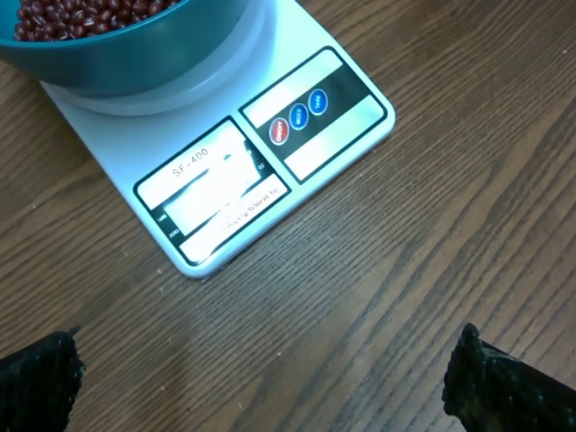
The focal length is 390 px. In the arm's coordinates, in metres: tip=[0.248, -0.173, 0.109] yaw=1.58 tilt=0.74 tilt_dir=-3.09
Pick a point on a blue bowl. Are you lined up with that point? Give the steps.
Blue bowl: pixel (115, 64)
Spot straight below the gripper: (276, 341)
Offset right in the image ≈ -0.064 m
Offset up in the image ≈ 0.110 m
Image right, in the arm's axes = (cos(yaw), sin(yaw)) = (cos(1.58), sin(1.58)) = (-0.009, 1.000)
Image up, in the arm's axes = (-sin(yaw), cos(yaw)) = (-1.000, -0.009)
Move = offset right · image right + offset up · image up = -0.064 · (-0.009, 1.000) + 0.110 · (-1.000, -0.009) = (-0.109, -0.065) m
Goal = tip + move = (0.248, -0.173) + (-0.109, -0.065) = (0.139, -0.238) m
Length of the move = √((-0.109)² + (-0.065)²) = 0.127 m
Lined up (within 0.02 m)? 0.127 ≥ 0.02, so no
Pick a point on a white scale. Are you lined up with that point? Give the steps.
White scale: pixel (219, 148)
Spot straight below the gripper: (276, 341)
Offset right in the image ≈ -0.032 m
Offset up in the image ≈ 0.102 m
Image right, in the arm's axes = (cos(yaw), sin(yaw)) = (cos(1.58), sin(1.58)) = (-0.009, 1.000)
Image up, in the arm's axes = (-sin(yaw), cos(yaw)) = (-1.000, -0.009)
Move = offset right · image right + offset up · image up = -0.032 · (-0.009, 1.000) + 0.102 · (-1.000, -0.009) = (-0.102, -0.033) m
Goal = tip + move = (0.248, -0.173) + (-0.102, -0.033) = (0.146, -0.206) m
Length of the move = √((-0.102)² + (-0.033)²) = 0.107 m
Lined up (within 0.02 m)? 0.107 ≥ 0.02, so no
